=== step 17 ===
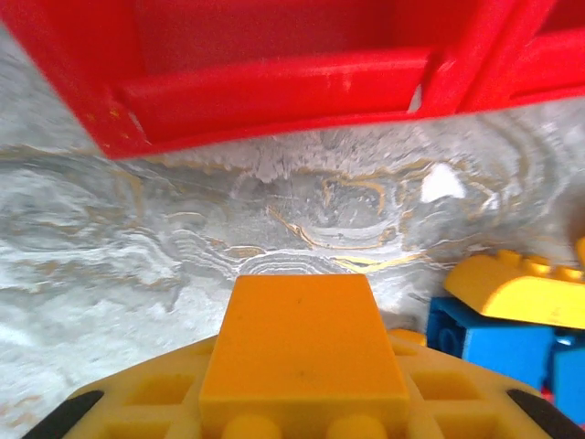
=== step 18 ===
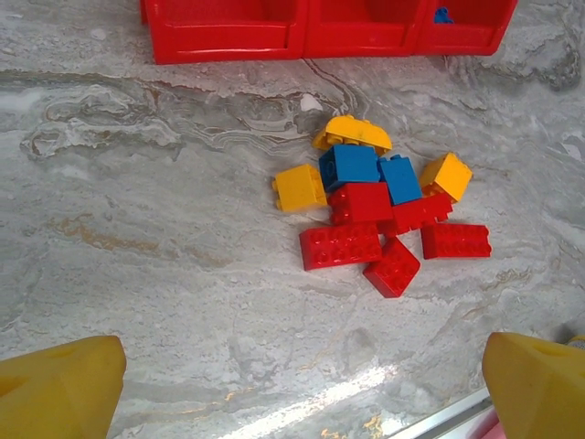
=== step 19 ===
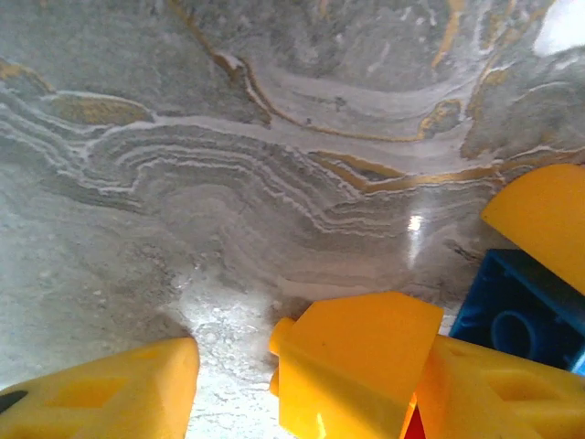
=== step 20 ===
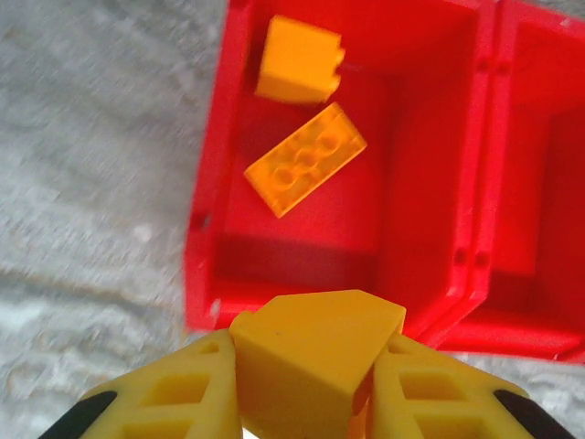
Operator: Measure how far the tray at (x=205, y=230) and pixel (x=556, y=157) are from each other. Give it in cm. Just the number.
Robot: 24.8
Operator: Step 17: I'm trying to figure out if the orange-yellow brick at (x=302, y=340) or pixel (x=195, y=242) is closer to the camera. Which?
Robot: orange-yellow brick at (x=302, y=340)
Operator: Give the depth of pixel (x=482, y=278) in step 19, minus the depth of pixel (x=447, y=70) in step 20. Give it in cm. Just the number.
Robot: -8.9
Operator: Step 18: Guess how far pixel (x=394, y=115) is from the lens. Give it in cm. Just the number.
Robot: 36.3
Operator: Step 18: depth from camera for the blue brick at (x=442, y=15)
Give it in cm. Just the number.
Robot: 38.8
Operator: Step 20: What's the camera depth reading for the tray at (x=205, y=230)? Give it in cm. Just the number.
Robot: 13.6
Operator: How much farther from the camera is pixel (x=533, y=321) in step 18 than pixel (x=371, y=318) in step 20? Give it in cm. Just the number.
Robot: 28.1
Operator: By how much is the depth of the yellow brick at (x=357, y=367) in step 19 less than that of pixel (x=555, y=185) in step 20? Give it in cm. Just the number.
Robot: 17.1
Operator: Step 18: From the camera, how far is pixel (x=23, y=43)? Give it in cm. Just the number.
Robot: 25.7
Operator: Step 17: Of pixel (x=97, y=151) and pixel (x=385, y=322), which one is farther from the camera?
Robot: pixel (x=385, y=322)
